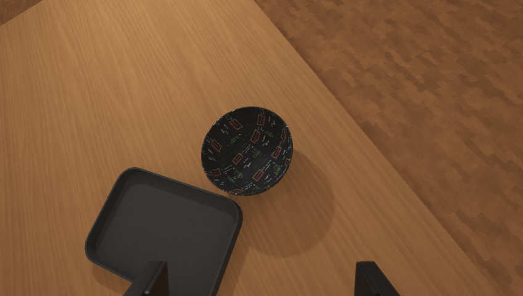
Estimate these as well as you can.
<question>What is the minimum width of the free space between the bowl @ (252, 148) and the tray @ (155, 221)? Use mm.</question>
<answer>About 17 millimeters</answer>
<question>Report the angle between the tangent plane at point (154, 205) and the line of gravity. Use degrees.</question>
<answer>About 90 degrees</answer>
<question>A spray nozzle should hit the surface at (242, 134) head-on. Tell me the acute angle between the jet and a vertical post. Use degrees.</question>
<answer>About 46 degrees</answer>
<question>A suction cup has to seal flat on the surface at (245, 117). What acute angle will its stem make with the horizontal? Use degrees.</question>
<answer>About 22 degrees</answer>
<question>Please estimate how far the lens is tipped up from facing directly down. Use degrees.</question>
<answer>About 26 degrees</answer>
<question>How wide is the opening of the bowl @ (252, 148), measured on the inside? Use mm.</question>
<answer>About 161 millimeters</answer>
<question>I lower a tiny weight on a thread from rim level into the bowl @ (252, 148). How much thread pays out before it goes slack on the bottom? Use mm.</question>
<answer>About 64 millimeters</answer>
